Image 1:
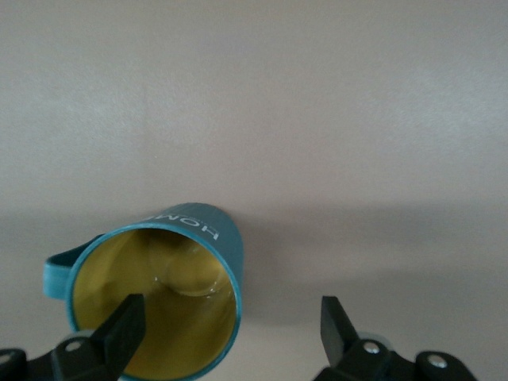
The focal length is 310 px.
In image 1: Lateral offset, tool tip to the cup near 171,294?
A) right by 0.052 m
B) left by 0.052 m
B

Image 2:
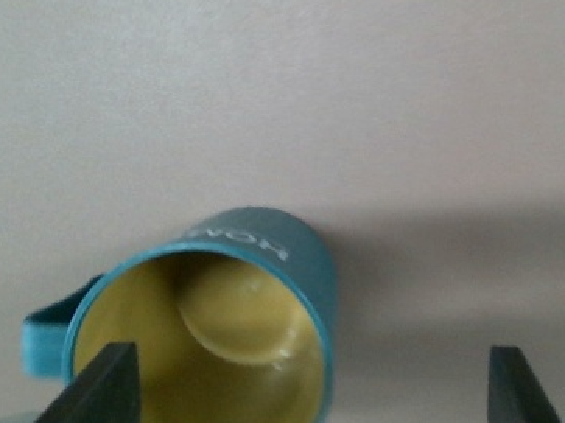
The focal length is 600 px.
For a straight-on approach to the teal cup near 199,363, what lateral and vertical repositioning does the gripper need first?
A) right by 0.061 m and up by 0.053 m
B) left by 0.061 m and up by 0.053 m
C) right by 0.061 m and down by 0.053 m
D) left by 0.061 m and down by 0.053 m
D

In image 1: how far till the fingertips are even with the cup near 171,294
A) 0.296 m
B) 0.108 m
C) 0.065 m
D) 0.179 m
C

